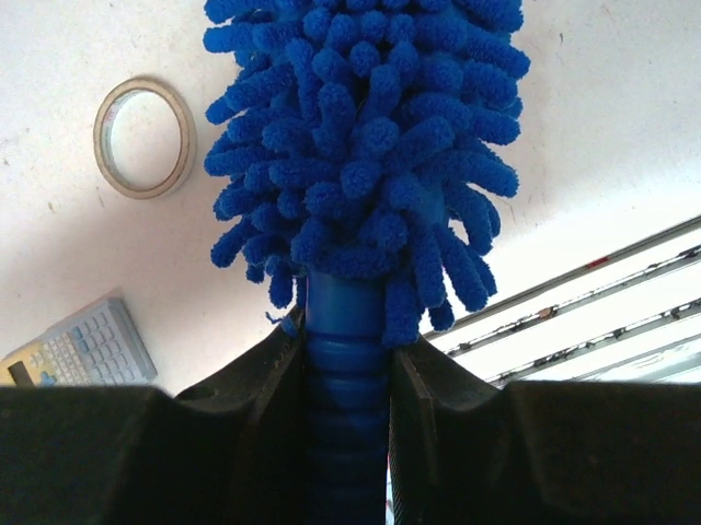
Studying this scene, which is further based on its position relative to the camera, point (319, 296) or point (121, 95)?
point (121, 95)

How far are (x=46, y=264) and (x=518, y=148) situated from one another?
41.2cm

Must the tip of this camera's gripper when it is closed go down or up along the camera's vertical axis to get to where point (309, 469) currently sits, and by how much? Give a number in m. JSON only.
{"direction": "down", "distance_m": 0.035}

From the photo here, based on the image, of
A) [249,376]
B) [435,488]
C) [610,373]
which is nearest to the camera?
[435,488]

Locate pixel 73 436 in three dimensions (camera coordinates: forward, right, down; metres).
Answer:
(0.032, -0.021, 0.013)

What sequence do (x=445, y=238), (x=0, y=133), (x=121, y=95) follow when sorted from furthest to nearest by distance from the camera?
(x=0, y=133)
(x=121, y=95)
(x=445, y=238)

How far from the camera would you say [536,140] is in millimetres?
269

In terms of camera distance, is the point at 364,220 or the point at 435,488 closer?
the point at 435,488

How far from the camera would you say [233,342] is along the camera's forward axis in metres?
0.349

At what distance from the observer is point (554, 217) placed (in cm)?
27.2

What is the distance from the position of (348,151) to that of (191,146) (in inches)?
10.48

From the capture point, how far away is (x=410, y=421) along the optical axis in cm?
8.2

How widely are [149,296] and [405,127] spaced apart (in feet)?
1.075

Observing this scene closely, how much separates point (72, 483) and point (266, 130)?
0.281 ft

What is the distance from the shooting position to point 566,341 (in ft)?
0.921

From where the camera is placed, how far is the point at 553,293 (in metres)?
0.279

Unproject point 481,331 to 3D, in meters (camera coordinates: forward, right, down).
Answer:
(0.295, 0.090, 0.048)

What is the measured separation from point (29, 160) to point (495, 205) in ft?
1.312

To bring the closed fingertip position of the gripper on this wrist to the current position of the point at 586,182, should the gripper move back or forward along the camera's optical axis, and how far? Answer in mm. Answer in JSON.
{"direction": "forward", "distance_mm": 115}

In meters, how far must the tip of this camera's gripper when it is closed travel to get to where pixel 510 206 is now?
0.175

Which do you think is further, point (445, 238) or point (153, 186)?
point (153, 186)

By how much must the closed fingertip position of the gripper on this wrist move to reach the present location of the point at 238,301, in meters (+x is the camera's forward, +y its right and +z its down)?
(0.193, -0.088, 0.013)

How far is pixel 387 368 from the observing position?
114mm

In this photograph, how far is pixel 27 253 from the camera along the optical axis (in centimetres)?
39.7

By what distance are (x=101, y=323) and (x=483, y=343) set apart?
12.21 inches

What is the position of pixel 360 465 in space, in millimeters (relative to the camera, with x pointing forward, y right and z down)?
(108, 3, 52)

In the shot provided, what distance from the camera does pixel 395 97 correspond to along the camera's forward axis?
98 mm
